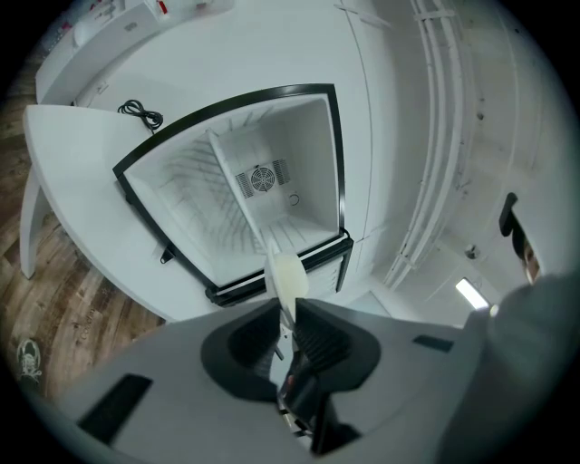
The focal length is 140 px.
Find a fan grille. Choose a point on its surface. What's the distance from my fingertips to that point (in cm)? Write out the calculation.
Where the fingertips would meet: at (299, 294), depth ~ 11.0 cm
Fan grille: at (263, 179), depth ~ 44.0 cm
Ahead = object depth - fingertip depth = 44.0 - 11.0 = 33.0 cm
Right of the fingertips ~ -9.7 cm
Down from the fingertips ~ -22.7 cm
Distance = sqrt(ahead**2 + right**2 + down**2) = sqrt(33.0**2 + (-9.7)**2 + (-22.7)**2) = 41.2 cm
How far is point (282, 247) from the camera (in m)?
0.428
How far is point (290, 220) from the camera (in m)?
0.523
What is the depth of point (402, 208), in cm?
173.4
